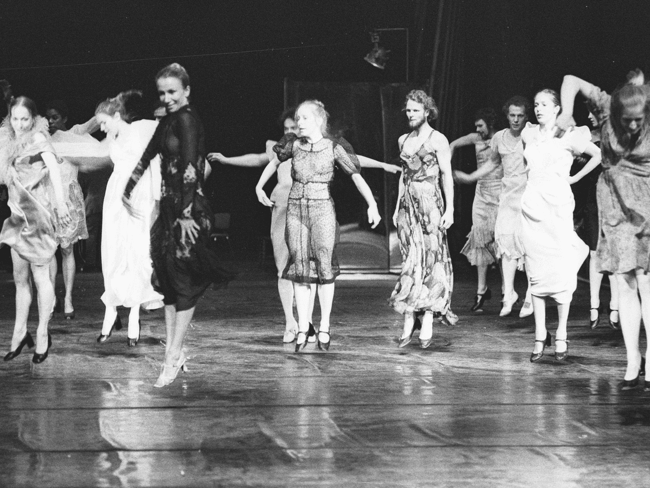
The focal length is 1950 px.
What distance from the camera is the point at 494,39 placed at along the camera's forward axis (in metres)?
22.2

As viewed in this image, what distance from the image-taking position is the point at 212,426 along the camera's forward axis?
25.0 feet

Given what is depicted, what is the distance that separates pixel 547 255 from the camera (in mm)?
10865

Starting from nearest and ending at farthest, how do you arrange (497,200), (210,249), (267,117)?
(210,249) < (497,200) < (267,117)

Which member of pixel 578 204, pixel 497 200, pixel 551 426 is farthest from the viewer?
pixel 578 204

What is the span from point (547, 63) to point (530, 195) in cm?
1004

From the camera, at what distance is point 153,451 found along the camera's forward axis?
6864 mm

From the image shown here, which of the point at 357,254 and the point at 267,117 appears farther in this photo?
the point at 267,117

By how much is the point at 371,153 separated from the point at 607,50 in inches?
152

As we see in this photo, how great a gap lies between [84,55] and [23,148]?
17.2 meters

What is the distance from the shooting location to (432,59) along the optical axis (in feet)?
76.3

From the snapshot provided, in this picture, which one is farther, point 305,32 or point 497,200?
point 305,32

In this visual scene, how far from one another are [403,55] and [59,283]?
803 centimetres

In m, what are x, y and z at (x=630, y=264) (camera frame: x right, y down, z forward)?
(1.38, 0.09, 8.85)

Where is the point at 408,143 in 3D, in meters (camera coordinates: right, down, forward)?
(0.51, -0.62, 11.92)

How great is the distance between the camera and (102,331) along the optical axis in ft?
40.0

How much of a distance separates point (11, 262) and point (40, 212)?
15393mm

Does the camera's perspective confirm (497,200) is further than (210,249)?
Yes

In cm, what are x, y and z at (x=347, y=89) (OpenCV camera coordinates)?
(25, -166, 2103)

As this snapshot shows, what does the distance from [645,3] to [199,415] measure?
1000 centimetres

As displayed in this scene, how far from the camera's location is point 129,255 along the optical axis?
11.9 metres

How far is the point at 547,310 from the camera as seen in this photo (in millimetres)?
15736

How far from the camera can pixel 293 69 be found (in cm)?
2837
